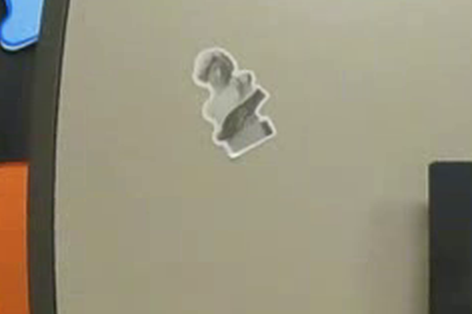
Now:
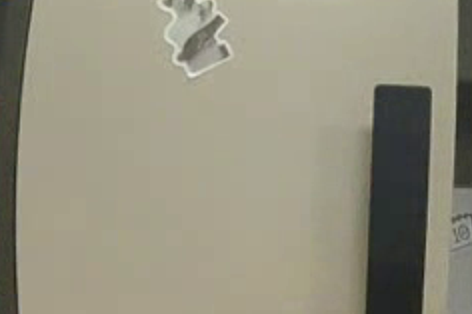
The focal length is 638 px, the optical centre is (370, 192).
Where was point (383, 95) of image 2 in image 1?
[438, 171]
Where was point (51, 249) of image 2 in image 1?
out of view
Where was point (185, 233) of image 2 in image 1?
out of view
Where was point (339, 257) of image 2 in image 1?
out of view
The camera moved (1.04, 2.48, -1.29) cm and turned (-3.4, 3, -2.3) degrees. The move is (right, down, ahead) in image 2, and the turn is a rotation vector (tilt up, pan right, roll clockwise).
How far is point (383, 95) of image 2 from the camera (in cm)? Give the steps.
Match in image 1: (438, 171)
Lens distortion: too large to triangulate
Depth by eye ≈ 30.2 cm
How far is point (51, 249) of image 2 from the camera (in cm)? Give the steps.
Match in image 1: out of view, so can't triangulate
Depth by eye ≈ 31.4 cm
